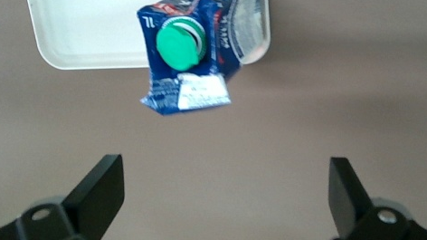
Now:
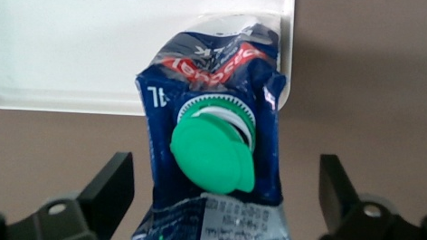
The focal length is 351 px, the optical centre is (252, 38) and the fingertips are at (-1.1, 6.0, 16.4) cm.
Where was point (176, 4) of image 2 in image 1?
out of view
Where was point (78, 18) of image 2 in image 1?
out of view
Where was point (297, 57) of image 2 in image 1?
[274, 13]
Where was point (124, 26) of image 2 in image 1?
[144, 0]
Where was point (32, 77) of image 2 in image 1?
[83, 45]
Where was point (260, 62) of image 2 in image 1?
out of view
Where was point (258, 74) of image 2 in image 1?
[204, 4]
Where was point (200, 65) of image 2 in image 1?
[179, 8]
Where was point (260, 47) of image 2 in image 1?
out of view
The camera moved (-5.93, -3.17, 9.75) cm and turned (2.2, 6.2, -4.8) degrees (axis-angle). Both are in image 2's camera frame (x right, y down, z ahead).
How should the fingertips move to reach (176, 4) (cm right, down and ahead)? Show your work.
Same point in image 1: out of view, so can't triangulate
Depth by eye ≈ 31.7 cm
Right of the camera = (x − centre x) × depth / focal length = (176 − 252) × 31.7 / 351 = -6.9 cm
Down from the camera = (y − centre y) × depth / focal length = (4 − 38) × 31.7 / 351 = -3.1 cm
Offset = (right, down, depth) − fingertips = (-6.9, -3.1, 31.7) − (-1.1, 6.0, 16.4) = (-5.8, -9.1, 15.3) cm
Is that point where the fingertips would close? no
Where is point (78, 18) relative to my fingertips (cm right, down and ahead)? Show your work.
Same point in image 1: out of view, so can't triangulate
Depth by eye ≈ 32.4 cm
Right of the camera = (x − centre x) × depth / focal length = (78 − 252) × 32.4 / 351 = -16.1 cm
Down from the camera = (y − centre y) × depth / focal length = (18 − 38) × 32.4 / 351 = -1.8 cm
Offset = (right, down, depth) − fingertips = (-16.1, -1.8, 32.4) − (-1.1, 6.0, 16.4) = (-15.0, -7.8, 16.0) cm
Is that point where the fingertips would close? no
